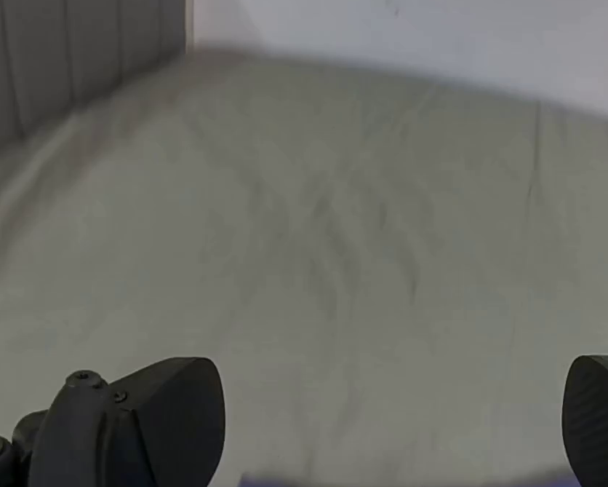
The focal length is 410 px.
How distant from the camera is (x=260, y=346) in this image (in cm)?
37.7

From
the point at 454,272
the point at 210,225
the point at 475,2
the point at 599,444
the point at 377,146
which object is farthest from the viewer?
the point at 475,2

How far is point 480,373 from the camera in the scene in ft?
1.146

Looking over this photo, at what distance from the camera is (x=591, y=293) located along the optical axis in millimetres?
414

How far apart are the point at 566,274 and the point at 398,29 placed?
0.807m

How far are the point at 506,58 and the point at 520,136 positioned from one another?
1.137 ft

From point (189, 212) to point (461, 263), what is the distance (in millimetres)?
341

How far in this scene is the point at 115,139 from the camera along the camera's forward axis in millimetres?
653

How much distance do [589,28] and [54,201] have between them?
1231mm

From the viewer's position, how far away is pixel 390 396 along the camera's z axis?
33.9 cm

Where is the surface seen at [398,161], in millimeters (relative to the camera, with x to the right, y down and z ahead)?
(149, -130, 636)

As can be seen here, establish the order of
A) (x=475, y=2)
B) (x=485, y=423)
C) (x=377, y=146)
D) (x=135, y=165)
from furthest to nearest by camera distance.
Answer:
(x=475, y=2)
(x=377, y=146)
(x=135, y=165)
(x=485, y=423)

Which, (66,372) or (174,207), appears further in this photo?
(174,207)

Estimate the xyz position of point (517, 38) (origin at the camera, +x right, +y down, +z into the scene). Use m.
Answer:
(0.546, -0.529, 0.878)

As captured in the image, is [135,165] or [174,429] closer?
[174,429]

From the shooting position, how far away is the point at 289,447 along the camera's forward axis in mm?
306

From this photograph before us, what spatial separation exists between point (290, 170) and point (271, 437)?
387mm

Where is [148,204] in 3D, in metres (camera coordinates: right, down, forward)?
(-0.206, -0.044, 0.525)

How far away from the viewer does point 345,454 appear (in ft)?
0.986

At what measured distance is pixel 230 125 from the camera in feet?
2.307

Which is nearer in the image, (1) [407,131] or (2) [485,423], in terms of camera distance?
(2) [485,423]

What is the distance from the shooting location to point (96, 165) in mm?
591

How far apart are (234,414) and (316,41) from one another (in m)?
1.002
